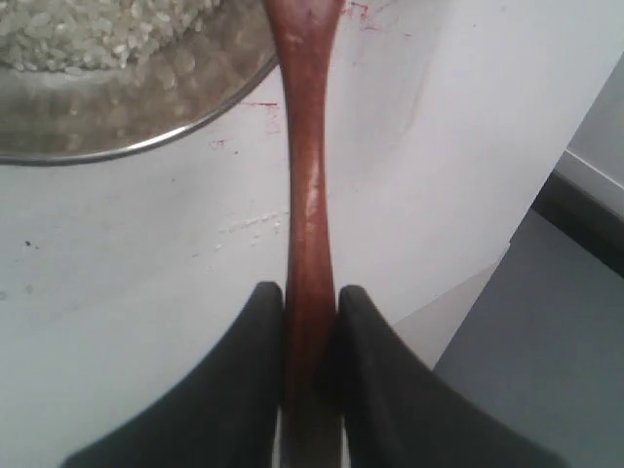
How far away does the point at column 523, row 298 sit from the point where this was shot? [inches] Just the number.
Answer: 44.2
How far is the spoon located at column 310, row 186 from me, looking through this camera? [inches] Just the number.
Answer: 4.1
How far is the bowl located at column 147, row 145 from the point at column 511, row 47? [inches] Just the number.
Answer: 12.5
The point at column 523, row 298 to the spoon located at column 310, row 186, how far? [inches] Just the number.
Answer: 45.3
What's the depth of the bowl located at column 147, row 145 in this frame? [inches] Just the number.
Answer: 5.6
